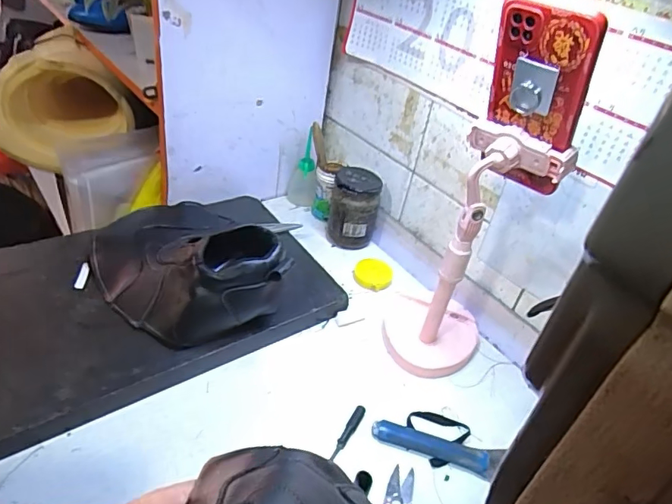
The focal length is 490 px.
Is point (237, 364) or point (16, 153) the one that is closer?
point (237, 364)

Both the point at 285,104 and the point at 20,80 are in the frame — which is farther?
the point at 20,80

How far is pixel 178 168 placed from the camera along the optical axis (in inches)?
25.52

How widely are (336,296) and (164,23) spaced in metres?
0.357

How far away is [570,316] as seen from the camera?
0.295 ft

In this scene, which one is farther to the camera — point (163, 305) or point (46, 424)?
point (163, 305)

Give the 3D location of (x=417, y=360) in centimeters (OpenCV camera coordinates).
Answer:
(9.1, 12.1, 54.6)

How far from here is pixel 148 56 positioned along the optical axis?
2.462ft

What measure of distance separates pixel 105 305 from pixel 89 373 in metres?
0.088

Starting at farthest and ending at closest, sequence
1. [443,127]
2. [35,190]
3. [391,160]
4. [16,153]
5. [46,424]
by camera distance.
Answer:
[35,190], [16,153], [391,160], [443,127], [46,424]

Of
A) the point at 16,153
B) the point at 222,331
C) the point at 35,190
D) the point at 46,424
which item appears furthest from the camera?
the point at 35,190

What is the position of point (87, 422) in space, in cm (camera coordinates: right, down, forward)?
(-22.3, 15.3, 44.1)

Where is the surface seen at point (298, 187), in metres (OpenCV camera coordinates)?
(-0.059, -0.101, 0.775)

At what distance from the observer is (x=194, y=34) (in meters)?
0.566

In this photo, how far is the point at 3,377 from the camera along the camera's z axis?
1.441 ft

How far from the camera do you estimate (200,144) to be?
65.5 cm

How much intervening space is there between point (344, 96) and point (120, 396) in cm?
49.7

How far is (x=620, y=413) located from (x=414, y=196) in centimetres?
58.9

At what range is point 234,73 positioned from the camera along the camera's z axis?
63.0 centimetres

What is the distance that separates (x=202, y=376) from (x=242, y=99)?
366 millimetres

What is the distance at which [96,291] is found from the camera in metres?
0.533

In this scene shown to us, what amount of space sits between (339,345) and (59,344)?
0.285 meters

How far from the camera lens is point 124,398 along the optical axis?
0.454 metres
